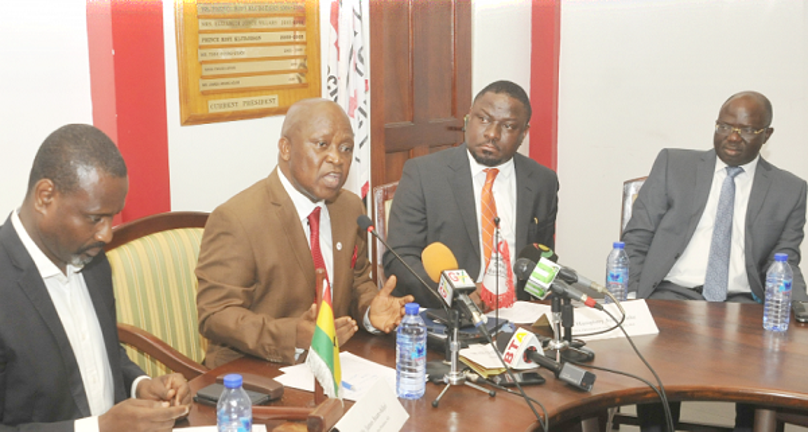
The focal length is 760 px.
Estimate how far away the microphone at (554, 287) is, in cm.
219.3
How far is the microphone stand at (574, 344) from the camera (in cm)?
231.4
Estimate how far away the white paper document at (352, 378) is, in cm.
210.2
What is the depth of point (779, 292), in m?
2.70
